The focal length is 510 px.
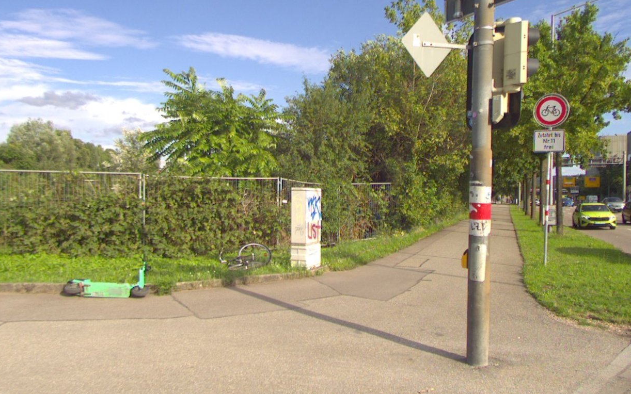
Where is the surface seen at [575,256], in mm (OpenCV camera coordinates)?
(6188, 1355, 12392)

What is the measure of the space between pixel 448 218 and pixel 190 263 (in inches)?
806

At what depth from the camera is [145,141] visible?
13630 millimetres

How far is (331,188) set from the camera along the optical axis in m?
15.5

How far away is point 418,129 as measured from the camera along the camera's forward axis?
17.7m

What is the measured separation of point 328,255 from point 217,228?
10.8 ft

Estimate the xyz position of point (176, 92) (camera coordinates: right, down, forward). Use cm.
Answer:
(-377, -275, 1381)

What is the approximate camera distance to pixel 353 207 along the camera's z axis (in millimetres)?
17099

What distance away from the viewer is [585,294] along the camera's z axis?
7.83 metres

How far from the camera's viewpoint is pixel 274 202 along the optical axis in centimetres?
1348

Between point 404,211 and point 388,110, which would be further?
point 404,211

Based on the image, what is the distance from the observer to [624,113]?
63.3 ft

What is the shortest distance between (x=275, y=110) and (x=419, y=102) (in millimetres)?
5095

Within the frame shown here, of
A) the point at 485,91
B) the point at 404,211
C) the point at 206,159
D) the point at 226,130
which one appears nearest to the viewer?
the point at 206,159

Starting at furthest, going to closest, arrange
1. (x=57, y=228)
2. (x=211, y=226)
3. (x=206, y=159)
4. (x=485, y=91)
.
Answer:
(x=485, y=91)
(x=206, y=159)
(x=211, y=226)
(x=57, y=228)

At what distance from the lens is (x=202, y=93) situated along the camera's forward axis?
556 inches

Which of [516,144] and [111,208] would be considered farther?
[516,144]

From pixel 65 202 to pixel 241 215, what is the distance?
13.6ft

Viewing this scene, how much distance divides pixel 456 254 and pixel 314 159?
483 centimetres

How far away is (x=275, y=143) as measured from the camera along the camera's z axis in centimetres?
1430

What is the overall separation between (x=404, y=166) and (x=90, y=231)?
11000 mm

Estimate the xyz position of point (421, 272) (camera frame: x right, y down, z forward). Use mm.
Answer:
(2034, 1394, 9950)

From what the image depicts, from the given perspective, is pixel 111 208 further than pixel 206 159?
No
